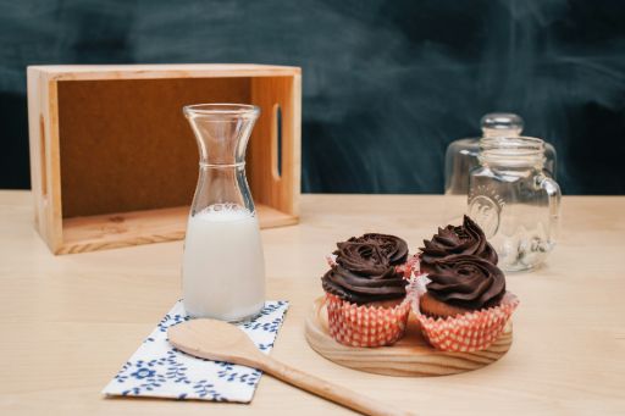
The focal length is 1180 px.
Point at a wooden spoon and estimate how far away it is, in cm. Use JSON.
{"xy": [250, 356], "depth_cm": 87.5}
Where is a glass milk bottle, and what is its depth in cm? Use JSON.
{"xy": [223, 218], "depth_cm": 96.1}
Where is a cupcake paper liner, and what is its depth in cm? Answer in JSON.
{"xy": [463, 323], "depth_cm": 85.8}
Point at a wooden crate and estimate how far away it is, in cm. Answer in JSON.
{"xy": [150, 148], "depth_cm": 145.3}
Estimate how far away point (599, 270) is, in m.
1.152
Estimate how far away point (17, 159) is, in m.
1.686
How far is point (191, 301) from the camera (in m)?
0.967
